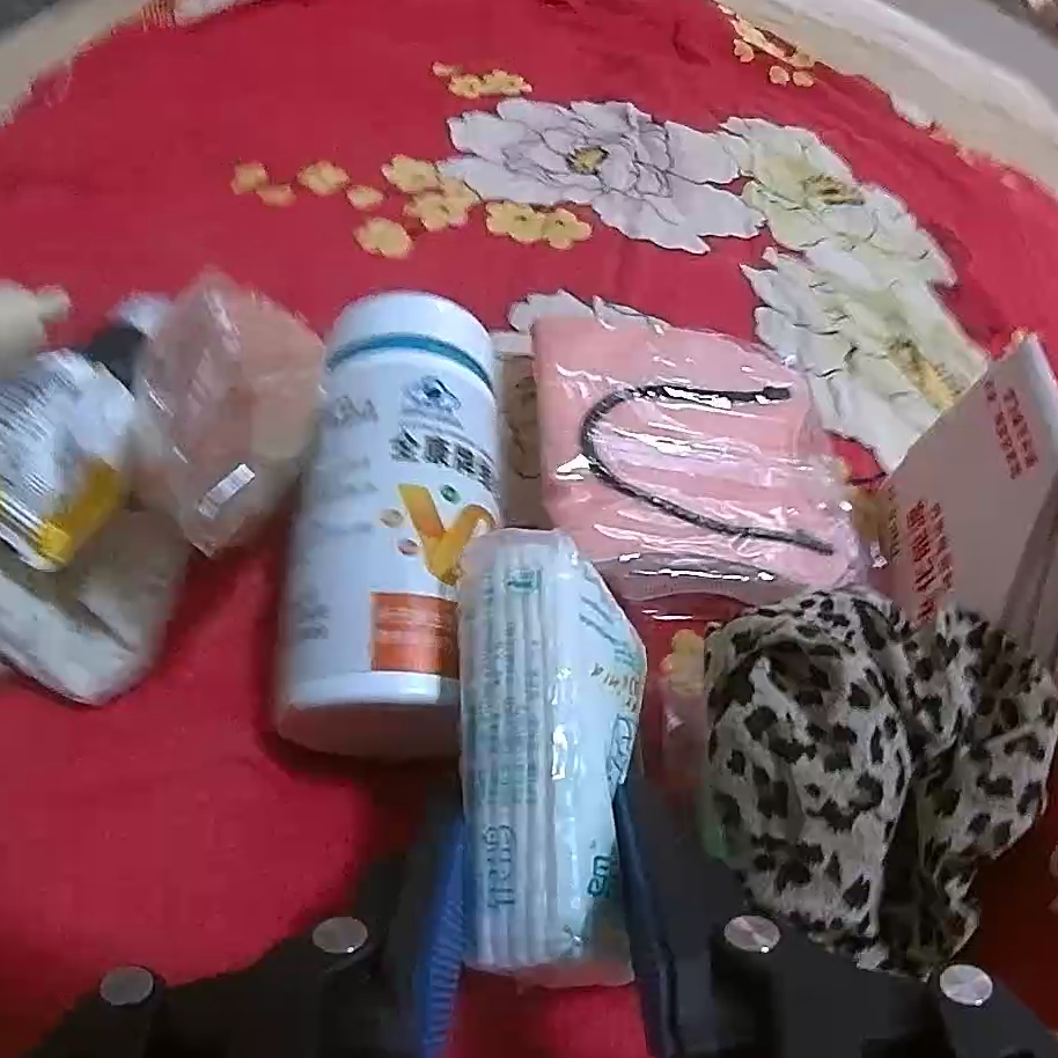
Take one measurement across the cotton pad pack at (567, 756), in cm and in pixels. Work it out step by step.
Actual size ≈ 2.9 cm
Endpoints: (460, 760), (632, 755)
Size in the image = √((632 - 460)² + (760 - 755)²) = 172 px
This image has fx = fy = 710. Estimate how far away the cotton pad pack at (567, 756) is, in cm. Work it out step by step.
Depth = focal length · actual size / size in the image = 710 · 2.9 / 172 = 12.0 cm
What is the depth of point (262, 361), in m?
0.128
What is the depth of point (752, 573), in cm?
16.8
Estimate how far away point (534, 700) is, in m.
0.112
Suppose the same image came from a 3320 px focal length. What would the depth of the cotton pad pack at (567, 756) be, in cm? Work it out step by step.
Depth = focal length · actual size / size in the image = 3320 · 2.9 / 172 = 56.0 cm
